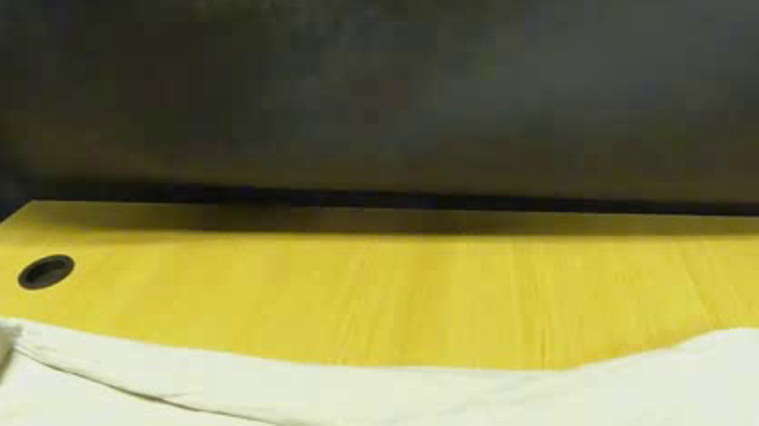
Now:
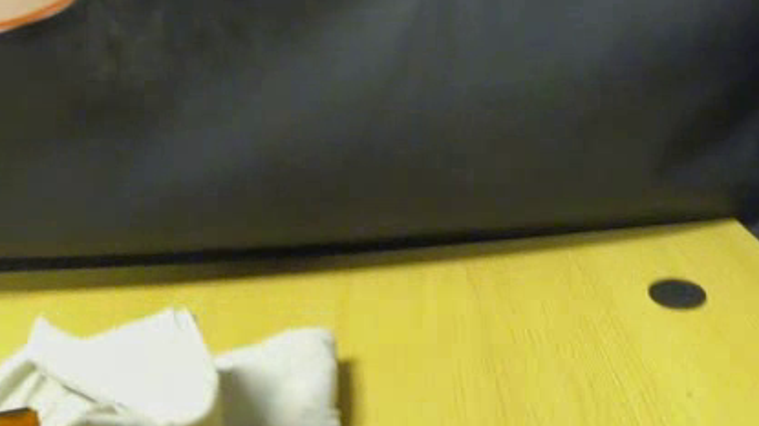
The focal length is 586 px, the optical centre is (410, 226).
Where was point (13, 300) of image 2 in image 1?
[197, 244]
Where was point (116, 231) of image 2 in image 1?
[394, 157]
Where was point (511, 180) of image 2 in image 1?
out of view
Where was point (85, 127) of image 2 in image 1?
[394, 7]
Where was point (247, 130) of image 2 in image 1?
[628, 47]
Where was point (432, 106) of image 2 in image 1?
out of view
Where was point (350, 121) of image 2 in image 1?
[746, 59]
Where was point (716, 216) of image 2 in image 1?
out of view
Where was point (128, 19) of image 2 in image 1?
out of view
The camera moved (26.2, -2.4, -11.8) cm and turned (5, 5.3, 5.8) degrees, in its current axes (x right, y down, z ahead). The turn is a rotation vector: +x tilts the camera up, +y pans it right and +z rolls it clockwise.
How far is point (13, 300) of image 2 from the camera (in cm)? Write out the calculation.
In image 1: (197, 244)
Lens distortion: too large to triangulate
Estimated depth ≈ 58.4 cm
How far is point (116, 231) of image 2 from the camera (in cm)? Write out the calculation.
In image 1: (394, 157)
Lens distortion: too large to triangulate
Estimated depth ≈ 58.3 cm
